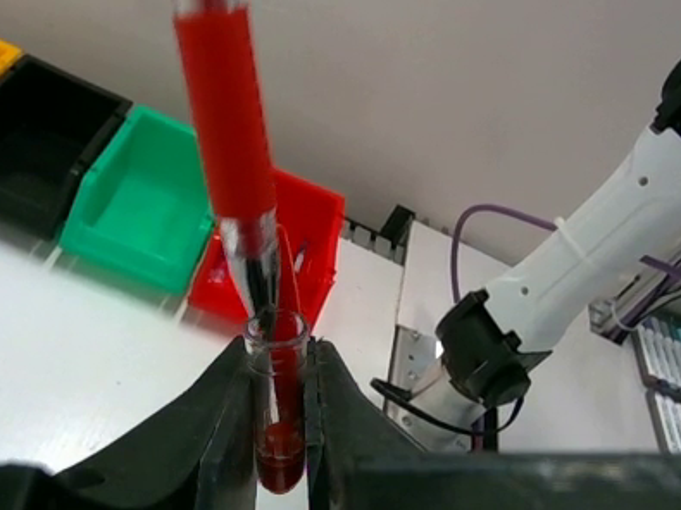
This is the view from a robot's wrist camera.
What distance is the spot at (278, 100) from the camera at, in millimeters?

836 mm

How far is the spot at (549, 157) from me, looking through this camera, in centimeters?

83.5 cm

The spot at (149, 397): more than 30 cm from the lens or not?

Yes

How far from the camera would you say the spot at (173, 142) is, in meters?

0.712 m

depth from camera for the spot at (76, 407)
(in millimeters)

528 mm

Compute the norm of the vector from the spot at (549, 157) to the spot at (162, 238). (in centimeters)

47.1 cm

